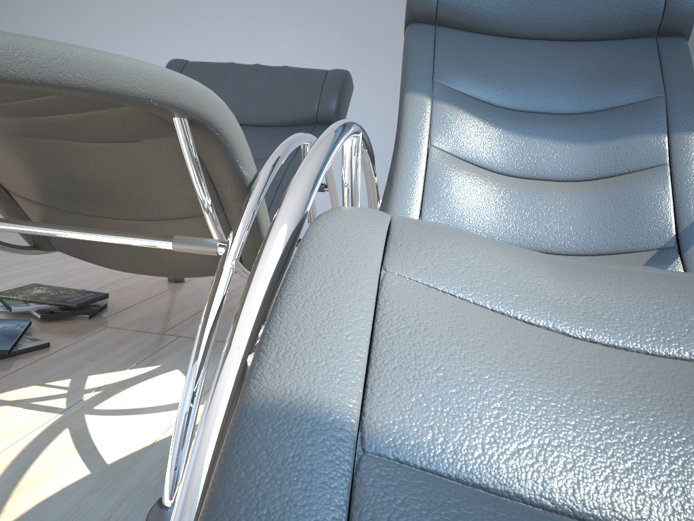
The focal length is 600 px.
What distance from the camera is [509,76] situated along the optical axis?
1496 mm

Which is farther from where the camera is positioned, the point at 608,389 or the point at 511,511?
the point at 608,389

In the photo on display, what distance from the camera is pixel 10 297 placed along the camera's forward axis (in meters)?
2.04

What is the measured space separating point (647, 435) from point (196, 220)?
1.17 m

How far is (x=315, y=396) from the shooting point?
1.13 feet

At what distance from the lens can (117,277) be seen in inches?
107

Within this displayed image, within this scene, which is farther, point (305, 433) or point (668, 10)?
point (668, 10)

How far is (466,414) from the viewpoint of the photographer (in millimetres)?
350

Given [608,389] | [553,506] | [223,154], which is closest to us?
[553,506]

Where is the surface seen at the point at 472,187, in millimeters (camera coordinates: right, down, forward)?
(275, -160, 1321)

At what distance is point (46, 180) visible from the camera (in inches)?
50.6

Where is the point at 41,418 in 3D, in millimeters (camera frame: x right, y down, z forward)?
(-658, 341, 1296)

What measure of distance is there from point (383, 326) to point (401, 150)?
3.24ft

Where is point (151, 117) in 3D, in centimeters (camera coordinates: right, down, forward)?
(-33, -24, 102)

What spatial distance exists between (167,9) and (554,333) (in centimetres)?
430

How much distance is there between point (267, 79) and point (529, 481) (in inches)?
85.7

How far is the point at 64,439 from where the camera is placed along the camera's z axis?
3.99 ft

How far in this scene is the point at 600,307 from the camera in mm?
488

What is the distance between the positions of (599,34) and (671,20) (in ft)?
0.54

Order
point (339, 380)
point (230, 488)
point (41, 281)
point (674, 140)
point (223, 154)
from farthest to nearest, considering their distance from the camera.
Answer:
point (41, 281)
point (674, 140)
point (223, 154)
point (339, 380)
point (230, 488)

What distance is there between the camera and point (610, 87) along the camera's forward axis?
4.73ft

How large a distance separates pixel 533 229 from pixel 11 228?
1.06 meters

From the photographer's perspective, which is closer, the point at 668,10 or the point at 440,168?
the point at 440,168
